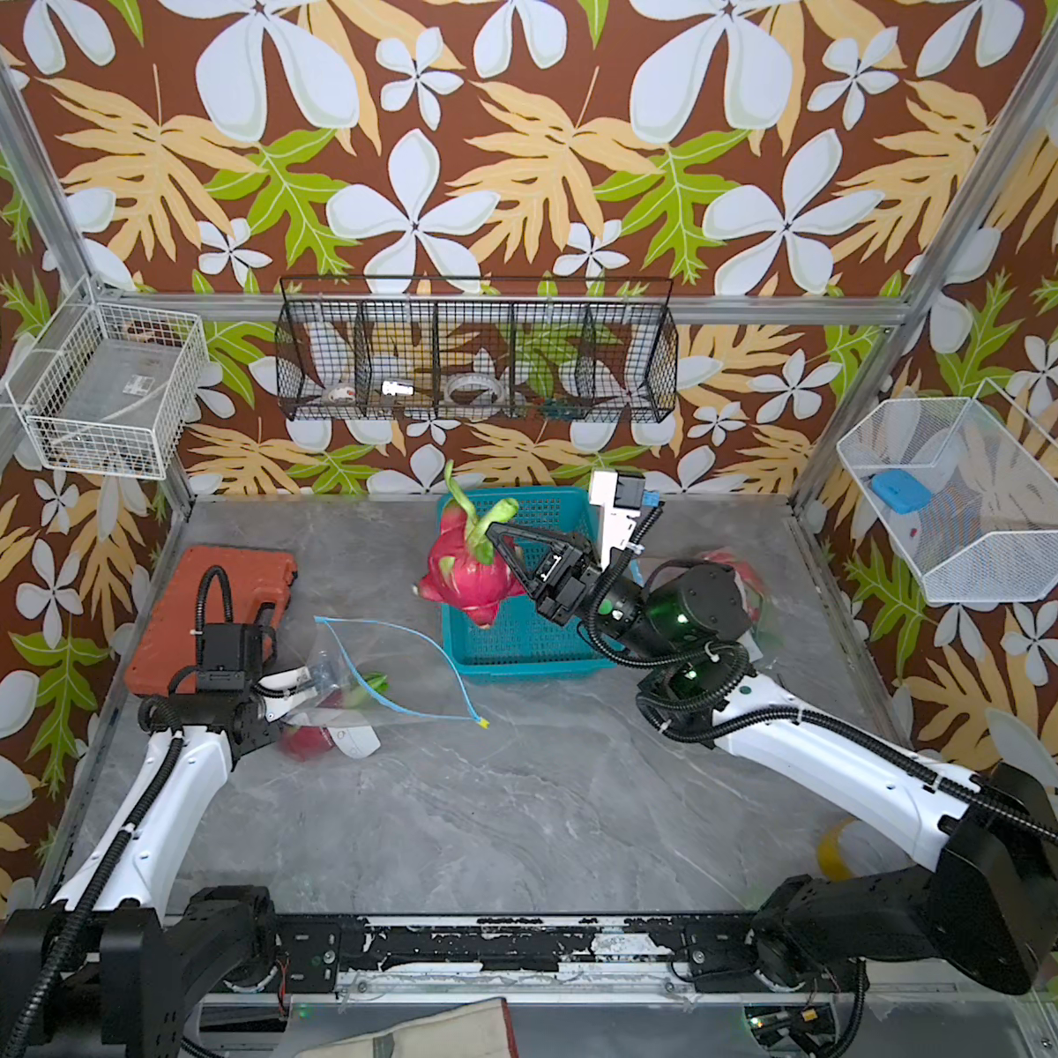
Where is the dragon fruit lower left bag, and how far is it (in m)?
(309, 741), 0.825 m
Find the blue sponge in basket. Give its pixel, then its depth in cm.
(897, 487), 87.5 cm
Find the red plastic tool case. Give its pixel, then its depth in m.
(255, 581), 1.035 m
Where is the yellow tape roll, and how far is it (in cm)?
(835, 862), 78.5 cm
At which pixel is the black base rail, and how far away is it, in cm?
(324, 951), 75.6 cm
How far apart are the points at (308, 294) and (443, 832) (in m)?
0.77
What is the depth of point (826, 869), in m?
0.81
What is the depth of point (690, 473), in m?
1.22
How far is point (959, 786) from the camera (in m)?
0.44
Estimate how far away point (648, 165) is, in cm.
80.7
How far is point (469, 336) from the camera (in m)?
0.96
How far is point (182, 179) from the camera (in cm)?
82.2
